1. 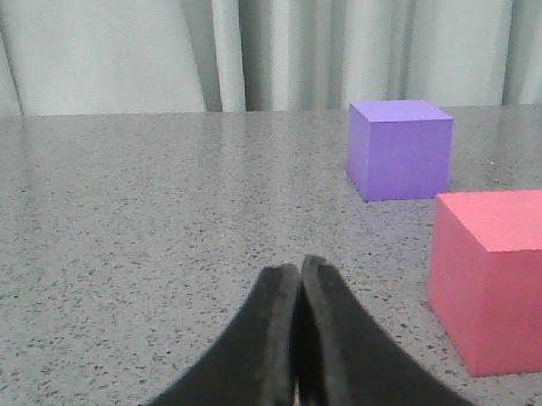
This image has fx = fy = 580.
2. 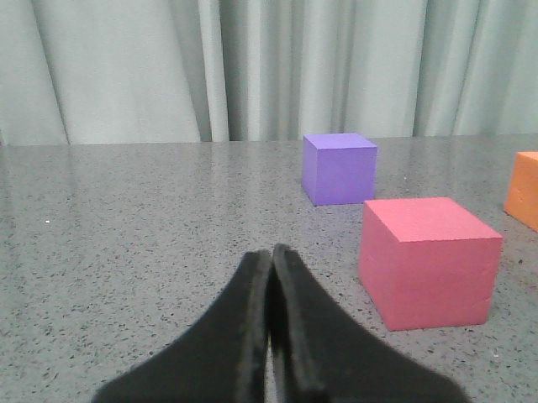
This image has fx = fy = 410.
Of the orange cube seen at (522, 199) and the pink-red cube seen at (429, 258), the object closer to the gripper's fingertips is the pink-red cube.
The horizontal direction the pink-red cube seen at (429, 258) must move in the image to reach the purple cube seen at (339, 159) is left.
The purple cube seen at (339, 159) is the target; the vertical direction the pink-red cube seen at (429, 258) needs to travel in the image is up.
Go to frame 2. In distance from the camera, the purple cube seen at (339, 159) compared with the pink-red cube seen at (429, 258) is farther.
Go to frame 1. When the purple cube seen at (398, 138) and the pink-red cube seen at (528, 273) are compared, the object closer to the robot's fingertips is the pink-red cube.
